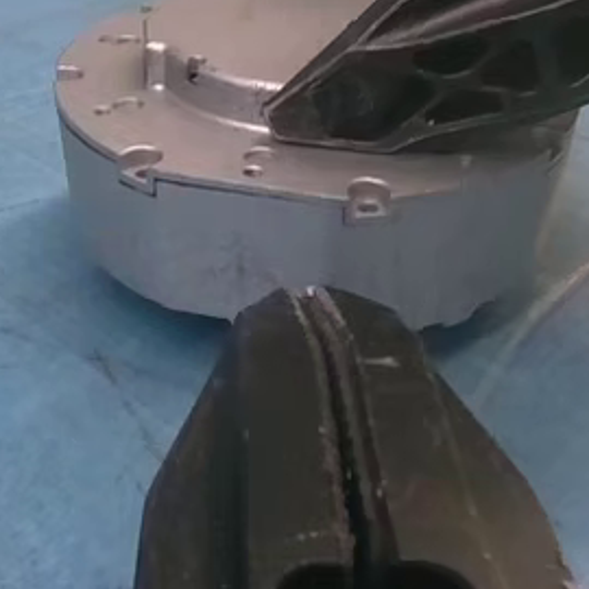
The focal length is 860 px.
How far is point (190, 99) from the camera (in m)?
0.14
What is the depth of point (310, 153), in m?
0.12
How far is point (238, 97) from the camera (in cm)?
13.2
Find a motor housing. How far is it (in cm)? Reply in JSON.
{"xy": [236, 238], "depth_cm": 12.4}
